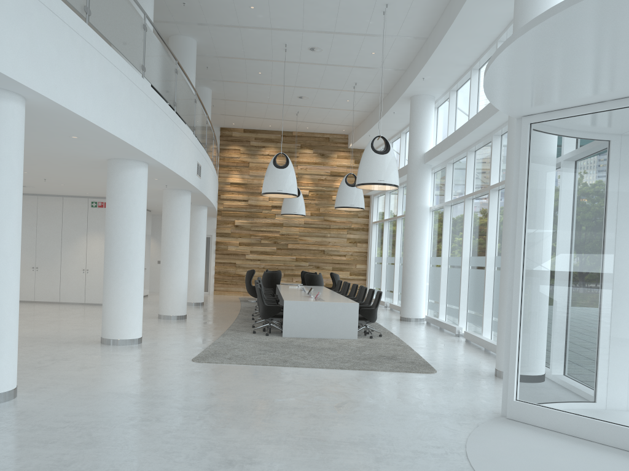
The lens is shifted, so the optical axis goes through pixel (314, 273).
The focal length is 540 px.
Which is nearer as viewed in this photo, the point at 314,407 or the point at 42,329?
the point at 314,407

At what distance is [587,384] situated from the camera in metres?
5.08

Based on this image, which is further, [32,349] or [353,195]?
[353,195]

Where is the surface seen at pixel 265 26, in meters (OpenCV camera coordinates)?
(-1.08, -5.48, 12.06)

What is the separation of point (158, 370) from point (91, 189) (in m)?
8.16

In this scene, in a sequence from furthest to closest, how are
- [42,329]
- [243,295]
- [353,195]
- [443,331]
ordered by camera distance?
[243,295]
[353,195]
[443,331]
[42,329]

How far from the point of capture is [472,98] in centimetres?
1241

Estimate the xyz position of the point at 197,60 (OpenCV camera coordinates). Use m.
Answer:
(-3.09, -5.62, 14.36)

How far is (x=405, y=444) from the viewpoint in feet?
15.5

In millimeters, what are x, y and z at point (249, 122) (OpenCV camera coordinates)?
(-2497, -5744, 20796)

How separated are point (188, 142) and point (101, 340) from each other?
178 inches

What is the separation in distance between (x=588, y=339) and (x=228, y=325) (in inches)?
338

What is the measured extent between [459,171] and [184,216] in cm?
680

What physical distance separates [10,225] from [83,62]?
2156 mm

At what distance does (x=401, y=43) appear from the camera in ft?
41.6

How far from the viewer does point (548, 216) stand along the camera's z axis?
5.39 m

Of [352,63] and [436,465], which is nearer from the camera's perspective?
[436,465]

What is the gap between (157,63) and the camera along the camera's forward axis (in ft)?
29.5

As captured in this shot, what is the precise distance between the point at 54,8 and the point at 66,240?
35.9 feet

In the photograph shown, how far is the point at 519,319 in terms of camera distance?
559cm

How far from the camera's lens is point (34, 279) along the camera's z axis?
1547cm

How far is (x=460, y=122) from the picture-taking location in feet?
44.5

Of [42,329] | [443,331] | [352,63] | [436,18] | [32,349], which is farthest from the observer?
[352,63]
